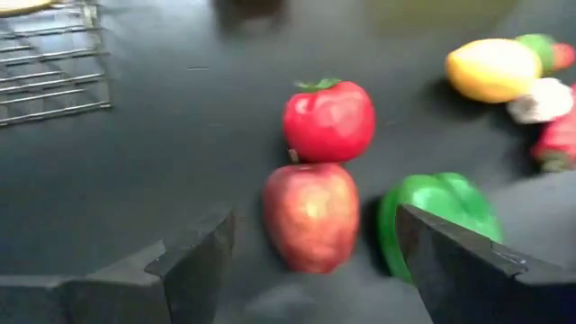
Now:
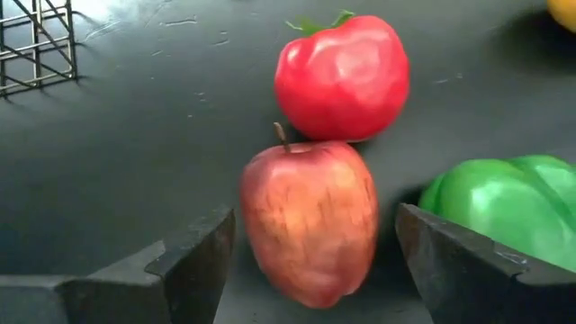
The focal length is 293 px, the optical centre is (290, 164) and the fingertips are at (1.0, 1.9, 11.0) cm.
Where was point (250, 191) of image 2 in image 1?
[279, 192]
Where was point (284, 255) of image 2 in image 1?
[304, 236]
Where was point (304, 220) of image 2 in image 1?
[317, 213]
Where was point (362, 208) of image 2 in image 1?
[351, 205]
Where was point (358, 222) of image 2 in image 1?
[350, 215]
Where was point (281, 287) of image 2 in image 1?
[296, 259]
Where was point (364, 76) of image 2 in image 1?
[348, 122]
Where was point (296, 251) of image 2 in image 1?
[312, 233]
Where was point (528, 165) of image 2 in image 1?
[444, 178]
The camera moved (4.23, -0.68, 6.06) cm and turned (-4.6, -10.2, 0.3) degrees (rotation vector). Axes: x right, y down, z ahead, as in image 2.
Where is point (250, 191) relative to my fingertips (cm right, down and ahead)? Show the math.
Match in image 1: (279, 192)
Lens distortion: small
Without the rotation = (279, 192) rotated by (4.6, 10.2, -0.3) degrees = (331, 168)
Parallax in x = 331 - 250 = 81 px
Pixels from centre = 331 - 290 = 41 px
Depth = (focal length * move right - pixels from centre * move ahead) / parallax = (293 * 4.23 - 41 * 6.06) / 81 = (1239.39 - 248.46) / 81 = 990.93 / 81 = 12.2 cm
Right of the camera = (x - centre x) * depth / focal length = (250 - 290) * 12.2 / 293 = -1.7 cm
Down from the camera = (y - centre y) * depth / focal length = (191 - 164) * 12.2 / 293 = 1.1 cm
Offset = (right, down, depth) - fingertips = (-1.7, 1.1, 12.2) - (1.0, 1.9, 11.0) = (-2.7, -0.8, 1.2) cm
Between the fingers? maybe
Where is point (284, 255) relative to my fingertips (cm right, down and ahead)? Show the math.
Match in image 1: (304, 236)
Lens distortion: small
Without the rotation = (304, 236) rotated by (4.6, 10.2, -0.3) degrees = (357, 213)
Parallax in x = 357 - 284 = 73 px
Pixels from centre = 357 - 290 = 67 px
Depth = (focal length * move right - pixels from centre * move ahead) / parallax = (293 * 4.23 - 67 * 6.06) / 73 = (1239.39 - 406.02) / 73 = 833.37 / 73 = 11.4 cm
Right of the camera = (x - centre x) * depth / focal length = (284 - 290) * 11.4 / 293 = -0.2 cm
Down from the camera = (y - centre y) * depth / focal length = (255 - 164) * 11.4 / 293 = 3.5 cm
Offset = (right, down, depth) - fingertips = (-0.2, 3.5, 11.4) - (1.0, 1.9, 11.0) = (-1.2, 1.6, 0.4) cm
Between the fingers? maybe
